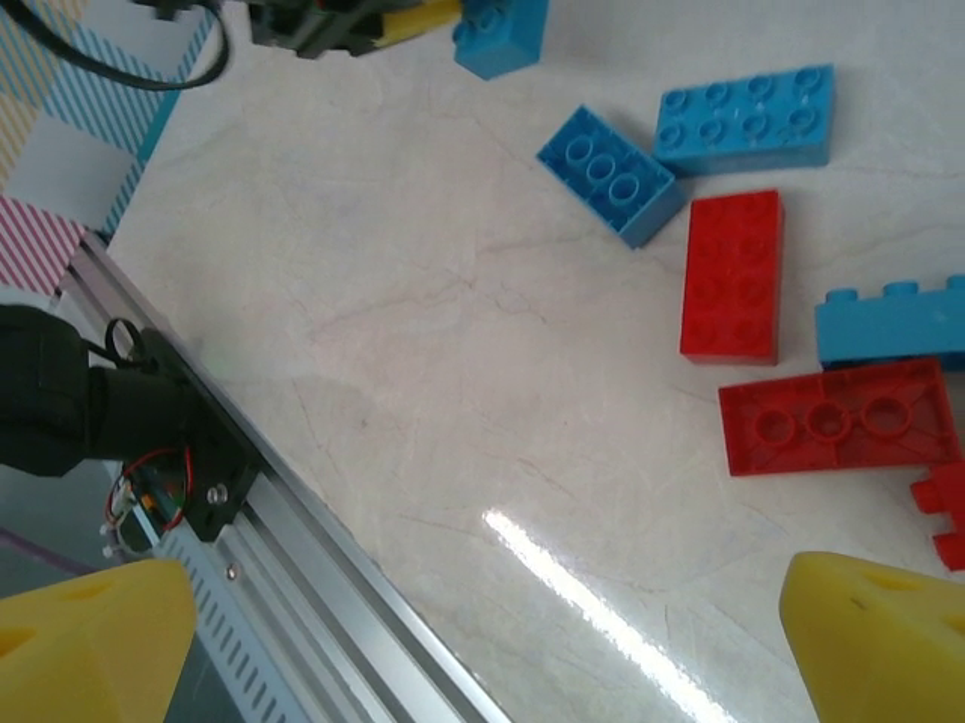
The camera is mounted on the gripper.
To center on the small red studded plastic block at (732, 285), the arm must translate right.
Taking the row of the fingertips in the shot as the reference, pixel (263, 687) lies below it.
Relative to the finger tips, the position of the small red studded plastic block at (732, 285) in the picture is higher.
